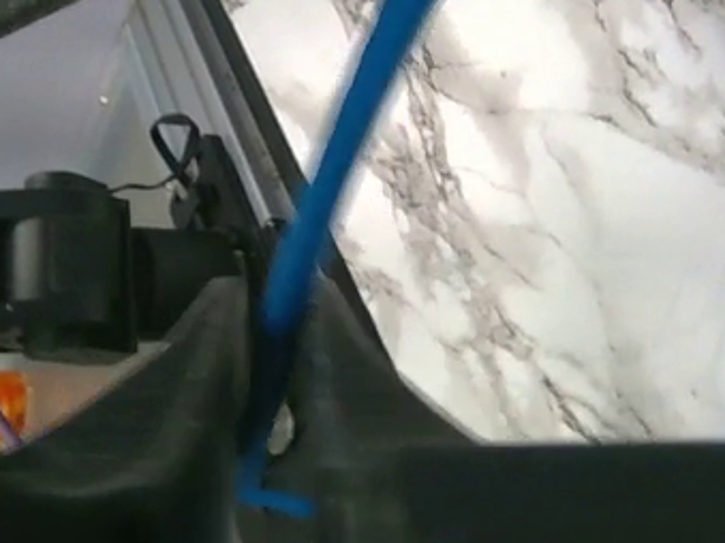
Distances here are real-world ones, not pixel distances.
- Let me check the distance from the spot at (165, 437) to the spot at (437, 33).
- ~30 cm
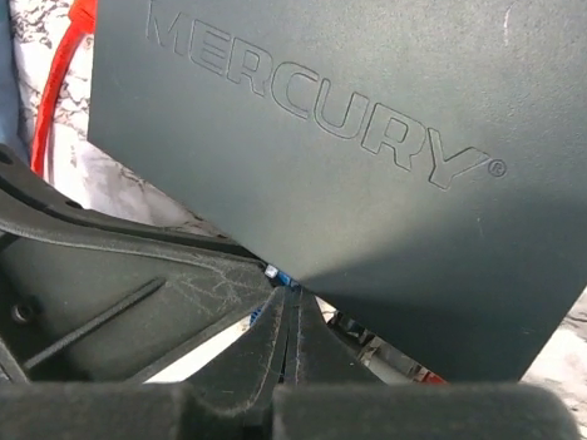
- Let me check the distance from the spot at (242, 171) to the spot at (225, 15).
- ~4 cm
